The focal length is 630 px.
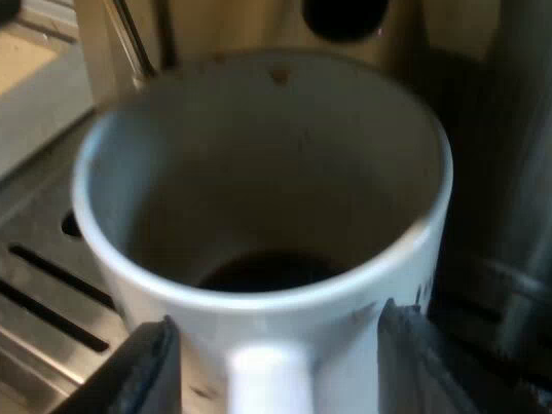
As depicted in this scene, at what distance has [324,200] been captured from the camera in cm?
19.1

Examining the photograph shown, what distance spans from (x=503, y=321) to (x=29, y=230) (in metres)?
0.196

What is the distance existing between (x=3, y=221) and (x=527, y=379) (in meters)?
0.223

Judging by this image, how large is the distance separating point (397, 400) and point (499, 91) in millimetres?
95

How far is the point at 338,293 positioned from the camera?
111mm

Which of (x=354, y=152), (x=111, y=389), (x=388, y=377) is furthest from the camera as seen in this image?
(x=354, y=152)

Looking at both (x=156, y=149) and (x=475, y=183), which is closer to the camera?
(x=156, y=149)

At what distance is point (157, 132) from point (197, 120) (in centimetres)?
1.2

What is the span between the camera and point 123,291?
0.402 feet

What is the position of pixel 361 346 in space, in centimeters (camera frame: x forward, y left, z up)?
(12.7, -1.7, -2.8)

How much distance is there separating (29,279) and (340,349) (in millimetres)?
171

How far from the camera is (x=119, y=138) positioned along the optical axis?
0.497 feet

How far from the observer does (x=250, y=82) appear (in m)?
0.165

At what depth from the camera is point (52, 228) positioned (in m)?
0.272

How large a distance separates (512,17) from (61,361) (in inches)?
7.20

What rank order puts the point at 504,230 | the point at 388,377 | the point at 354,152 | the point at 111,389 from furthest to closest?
the point at 504,230
the point at 354,152
the point at 388,377
the point at 111,389

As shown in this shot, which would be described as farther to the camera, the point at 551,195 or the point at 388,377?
the point at 551,195

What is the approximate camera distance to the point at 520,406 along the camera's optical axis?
102mm

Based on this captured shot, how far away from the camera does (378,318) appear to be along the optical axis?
124 mm

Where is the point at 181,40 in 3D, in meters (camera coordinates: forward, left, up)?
(0.238, 0.036, 0.063)

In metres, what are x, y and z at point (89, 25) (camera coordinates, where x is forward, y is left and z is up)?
(0.266, 0.078, 0.076)

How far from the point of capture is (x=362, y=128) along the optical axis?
16.6 cm

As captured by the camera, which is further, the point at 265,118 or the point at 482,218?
the point at 482,218
